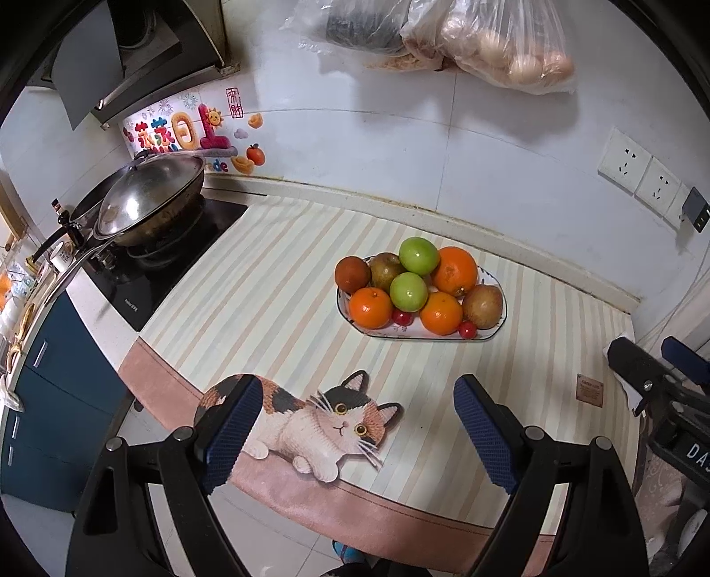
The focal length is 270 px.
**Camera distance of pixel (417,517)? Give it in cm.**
Looks like 25.2 centimeters.

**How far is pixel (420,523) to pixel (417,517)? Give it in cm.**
Roughly 1.1 centimeters in a straight line.

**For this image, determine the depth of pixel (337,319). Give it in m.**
It's roughly 0.427 meters from the lens.

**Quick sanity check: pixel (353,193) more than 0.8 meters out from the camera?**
no

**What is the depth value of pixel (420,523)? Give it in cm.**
24.6 centimeters.

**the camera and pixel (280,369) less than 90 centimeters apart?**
yes

